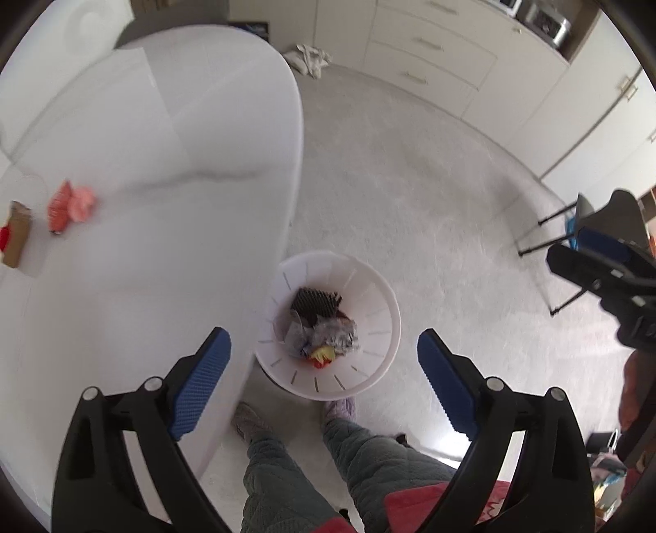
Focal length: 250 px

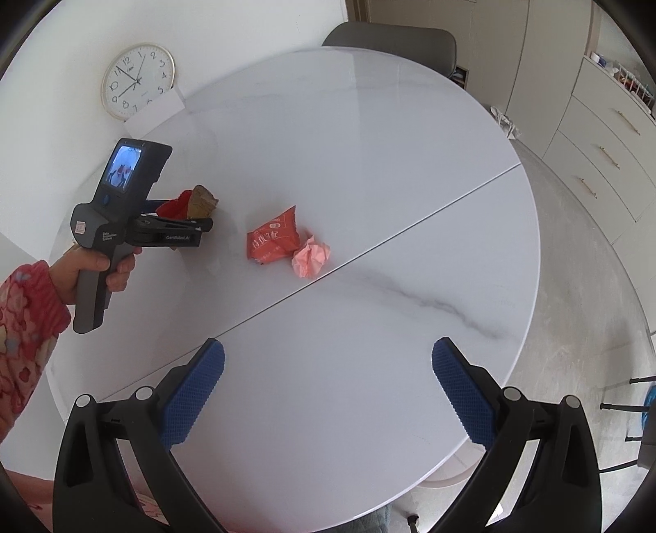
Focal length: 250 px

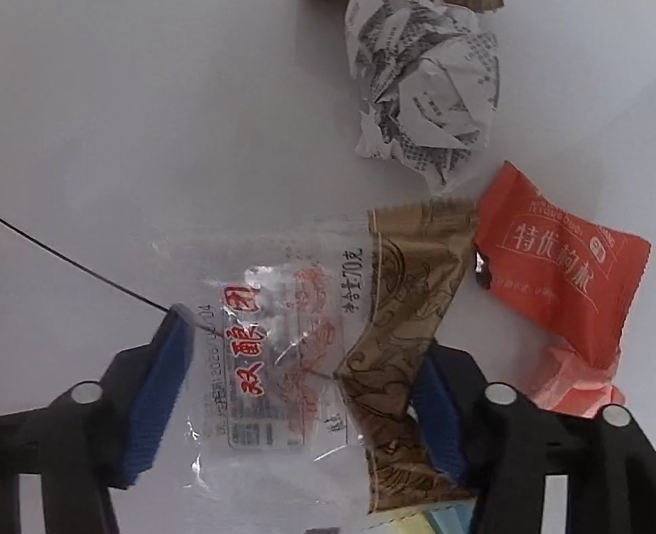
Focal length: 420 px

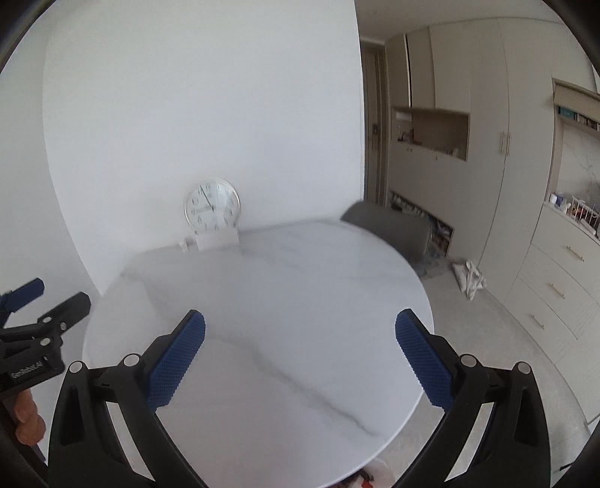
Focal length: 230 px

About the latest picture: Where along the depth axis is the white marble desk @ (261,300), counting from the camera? approximately 701 mm
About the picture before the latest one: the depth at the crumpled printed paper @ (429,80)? approximately 113 mm
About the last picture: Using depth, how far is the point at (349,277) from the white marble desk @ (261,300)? approximately 301 mm
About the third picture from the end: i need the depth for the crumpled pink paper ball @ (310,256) approximately 252 mm
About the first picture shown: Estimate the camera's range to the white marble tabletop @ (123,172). approximately 208 mm
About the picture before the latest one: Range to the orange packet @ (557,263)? approximately 133 mm
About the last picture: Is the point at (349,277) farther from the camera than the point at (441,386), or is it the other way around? the point at (349,277)
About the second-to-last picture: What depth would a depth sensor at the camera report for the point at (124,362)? approximately 88 mm
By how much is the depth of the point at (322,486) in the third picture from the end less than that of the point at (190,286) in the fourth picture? 589 mm
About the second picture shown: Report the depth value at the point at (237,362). approximately 241 mm
